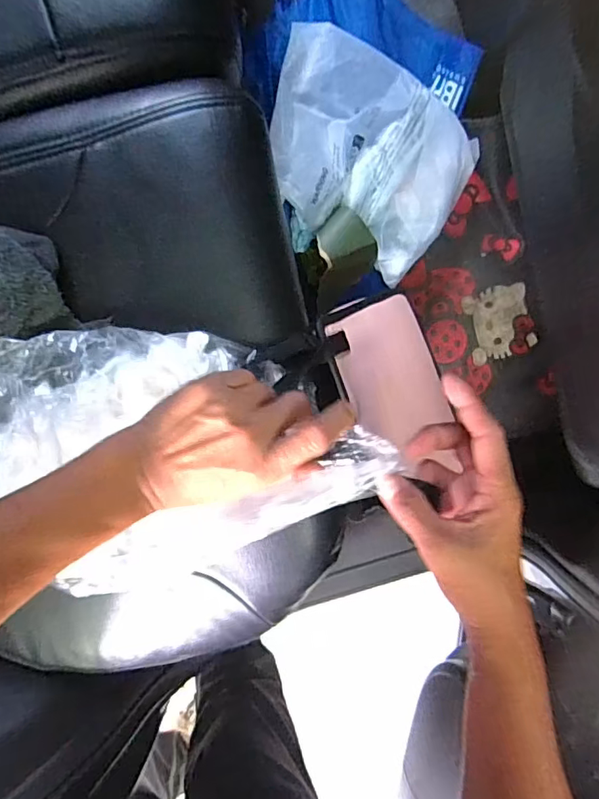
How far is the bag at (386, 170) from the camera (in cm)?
67.2
